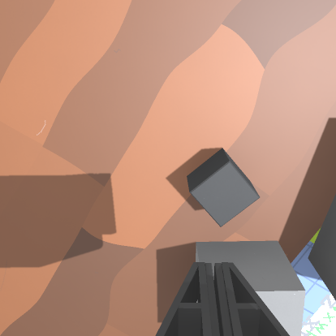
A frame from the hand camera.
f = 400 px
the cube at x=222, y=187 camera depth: 20cm
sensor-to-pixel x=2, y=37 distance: 20cm
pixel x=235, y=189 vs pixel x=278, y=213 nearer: Pixel x=235, y=189
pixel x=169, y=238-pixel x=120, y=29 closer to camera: Pixel x=120, y=29
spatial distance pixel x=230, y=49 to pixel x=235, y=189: 7cm
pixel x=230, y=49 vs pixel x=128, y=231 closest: Pixel x=230, y=49
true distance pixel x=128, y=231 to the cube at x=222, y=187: 7cm
